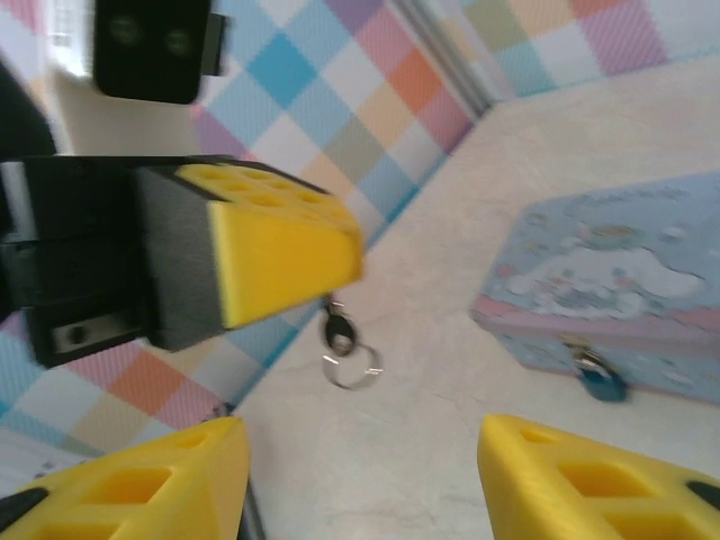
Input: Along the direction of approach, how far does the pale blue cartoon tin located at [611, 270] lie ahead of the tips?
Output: about 0.190 m
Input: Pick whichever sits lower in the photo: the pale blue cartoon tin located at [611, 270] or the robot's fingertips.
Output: the robot's fingertips
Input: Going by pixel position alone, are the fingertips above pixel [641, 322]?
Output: no
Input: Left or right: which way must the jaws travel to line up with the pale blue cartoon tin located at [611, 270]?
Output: right
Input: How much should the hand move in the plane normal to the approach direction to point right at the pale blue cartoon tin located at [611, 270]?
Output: right: 0.165 m and down: 0.053 m
